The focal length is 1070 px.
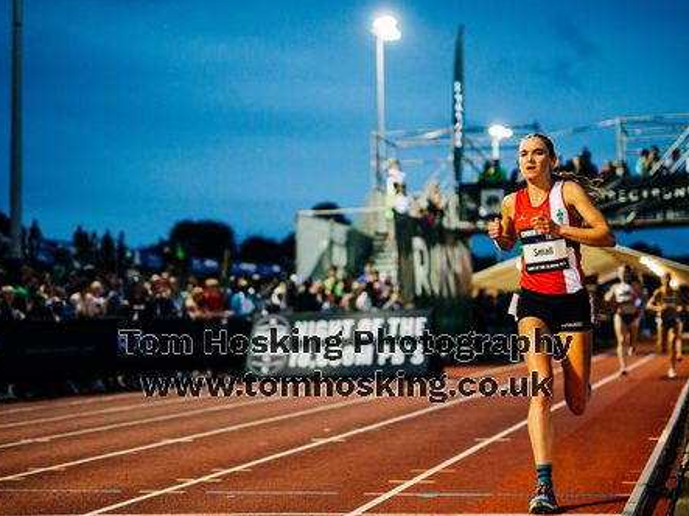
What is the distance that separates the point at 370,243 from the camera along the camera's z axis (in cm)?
3187

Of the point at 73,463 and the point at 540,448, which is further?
the point at 73,463

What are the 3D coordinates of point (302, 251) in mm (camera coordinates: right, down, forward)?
(-1102, -184, 28143)

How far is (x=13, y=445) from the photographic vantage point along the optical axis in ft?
37.2

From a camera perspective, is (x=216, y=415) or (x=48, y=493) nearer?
(x=48, y=493)

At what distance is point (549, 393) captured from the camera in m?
6.71

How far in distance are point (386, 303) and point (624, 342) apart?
6.05 m

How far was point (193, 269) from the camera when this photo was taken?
50557 mm

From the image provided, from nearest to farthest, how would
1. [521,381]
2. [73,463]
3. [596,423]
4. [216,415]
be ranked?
[73,463] < [596,423] < [216,415] < [521,381]

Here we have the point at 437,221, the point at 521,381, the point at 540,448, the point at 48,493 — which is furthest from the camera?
the point at 437,221

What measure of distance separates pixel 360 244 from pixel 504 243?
2365 cm

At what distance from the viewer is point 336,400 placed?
16.7 meters

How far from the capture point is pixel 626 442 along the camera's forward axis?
1047cm

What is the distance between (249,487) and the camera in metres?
8.25

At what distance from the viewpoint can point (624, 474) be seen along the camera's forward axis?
8.42 m

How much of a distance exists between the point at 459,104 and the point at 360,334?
55.6 feet

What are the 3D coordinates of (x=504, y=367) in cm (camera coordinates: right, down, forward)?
(378, 259, 2534)

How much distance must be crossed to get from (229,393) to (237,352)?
206 inches

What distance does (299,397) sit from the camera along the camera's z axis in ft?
57.9

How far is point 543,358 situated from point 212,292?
17.7 meters

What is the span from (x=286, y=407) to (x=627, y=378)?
7.72 meters

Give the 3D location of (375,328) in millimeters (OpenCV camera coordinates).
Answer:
(611, 1389, 21063)

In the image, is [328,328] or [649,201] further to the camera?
[649,201]
